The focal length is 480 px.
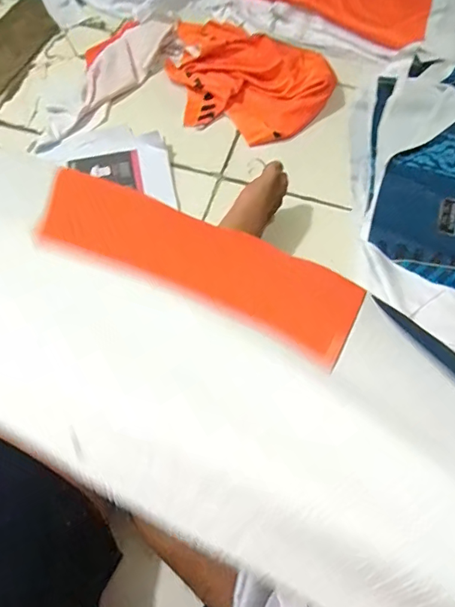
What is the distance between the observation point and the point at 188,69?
0.858 metres

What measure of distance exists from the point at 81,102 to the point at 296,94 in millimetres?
363

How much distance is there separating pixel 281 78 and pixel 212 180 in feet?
0.851

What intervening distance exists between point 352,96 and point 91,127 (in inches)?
18.31

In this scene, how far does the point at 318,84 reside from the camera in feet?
2.720

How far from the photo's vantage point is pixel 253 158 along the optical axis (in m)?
0.778

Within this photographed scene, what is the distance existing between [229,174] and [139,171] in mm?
141

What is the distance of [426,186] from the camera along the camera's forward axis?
2.411 feet

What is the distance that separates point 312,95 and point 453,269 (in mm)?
389

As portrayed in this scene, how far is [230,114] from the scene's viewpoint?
812 millimetres

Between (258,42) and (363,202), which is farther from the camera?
(258,42)

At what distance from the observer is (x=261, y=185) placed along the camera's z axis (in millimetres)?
628

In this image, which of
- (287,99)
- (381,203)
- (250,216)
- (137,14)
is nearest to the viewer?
(250,216)

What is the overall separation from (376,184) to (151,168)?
35.0 centimetres

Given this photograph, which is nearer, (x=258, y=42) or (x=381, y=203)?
(x=381, y=203)

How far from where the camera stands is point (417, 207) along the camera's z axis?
0.716m

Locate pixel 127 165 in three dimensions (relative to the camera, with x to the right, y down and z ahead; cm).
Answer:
(-15.5, -21.4, 74.4)

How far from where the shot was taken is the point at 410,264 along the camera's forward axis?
0.659 metres

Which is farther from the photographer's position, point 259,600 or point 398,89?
point 398,89

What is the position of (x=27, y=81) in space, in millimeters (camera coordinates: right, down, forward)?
(-340, -378, 817)

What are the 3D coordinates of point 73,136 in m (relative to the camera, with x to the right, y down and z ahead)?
(-0.247, -0.268, 0.770)

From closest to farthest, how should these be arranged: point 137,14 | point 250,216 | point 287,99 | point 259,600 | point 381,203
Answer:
point 259,600, point 250,216, point 381,203, point 287,99, point 137,14

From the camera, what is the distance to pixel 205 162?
2.507 ft
